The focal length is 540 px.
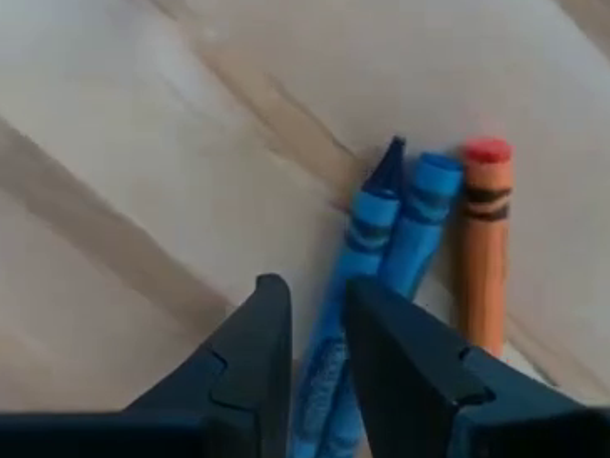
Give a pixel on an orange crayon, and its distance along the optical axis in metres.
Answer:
(483,246), 0.111 metres

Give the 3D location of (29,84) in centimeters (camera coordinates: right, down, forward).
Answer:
(-5.6, -3.0, 10.6)

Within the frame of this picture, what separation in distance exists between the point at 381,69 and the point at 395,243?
0.034 meters

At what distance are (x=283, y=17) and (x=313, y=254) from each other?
4.9 cm

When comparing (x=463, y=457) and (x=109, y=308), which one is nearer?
(x=463, y=457)

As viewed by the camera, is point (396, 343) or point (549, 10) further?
point (549, 10)

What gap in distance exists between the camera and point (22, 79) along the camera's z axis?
10.6cm

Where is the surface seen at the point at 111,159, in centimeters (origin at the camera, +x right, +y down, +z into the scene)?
(-4.1, -1.5, 11.2)

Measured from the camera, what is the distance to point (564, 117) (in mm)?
105

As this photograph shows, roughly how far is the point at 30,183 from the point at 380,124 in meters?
0.076

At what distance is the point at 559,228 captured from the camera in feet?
0.374

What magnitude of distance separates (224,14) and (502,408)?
3.18 inches

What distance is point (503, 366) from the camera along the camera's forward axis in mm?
71

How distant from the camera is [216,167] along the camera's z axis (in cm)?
11.2

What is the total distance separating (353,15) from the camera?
0.100 meters

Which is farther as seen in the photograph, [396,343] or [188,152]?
[188,152]

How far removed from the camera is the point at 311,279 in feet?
0.396

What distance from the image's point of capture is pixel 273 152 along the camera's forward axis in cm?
11.0

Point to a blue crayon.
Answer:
(358, 263)
